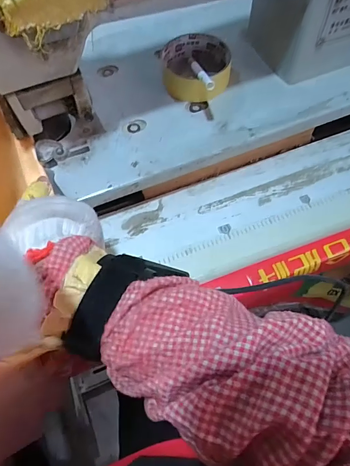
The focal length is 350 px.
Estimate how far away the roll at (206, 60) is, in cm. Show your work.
Endpoints: (159, 57), (231, 57)
Physical span ≈ 8.4 cm
Apparent span = 231 − 159 = 72 px
Depth = focal length × physical span / apparent span = 350 × 8.4 / 72 = 40.8 cm
